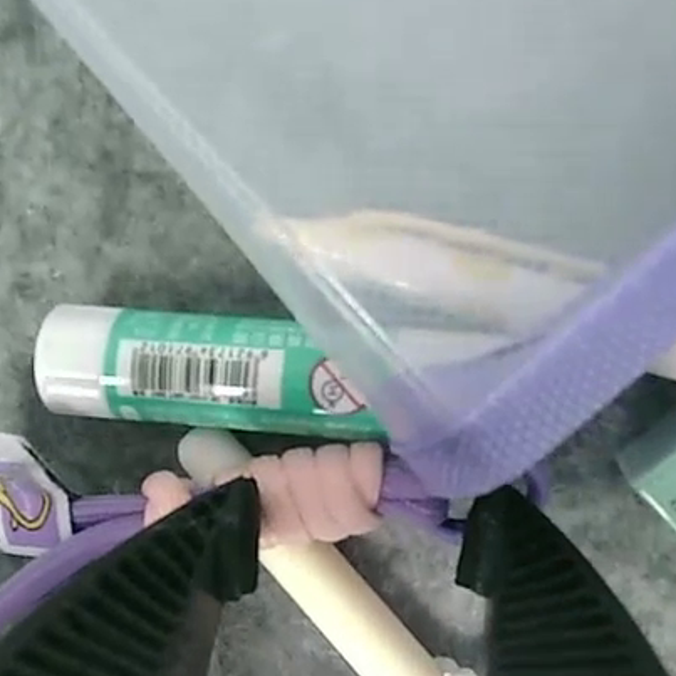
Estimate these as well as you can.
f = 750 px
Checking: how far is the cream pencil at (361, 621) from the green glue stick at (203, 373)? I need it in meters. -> Roughly 0.05 meters.
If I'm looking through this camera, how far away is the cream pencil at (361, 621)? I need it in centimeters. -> That's 14 centimeters.
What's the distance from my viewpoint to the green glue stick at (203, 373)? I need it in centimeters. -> I'd say 13 centimeters.
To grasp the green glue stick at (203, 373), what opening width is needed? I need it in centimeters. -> Around 2 centimeters, I'd say.
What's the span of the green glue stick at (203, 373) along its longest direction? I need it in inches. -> It's about 2 inches long.
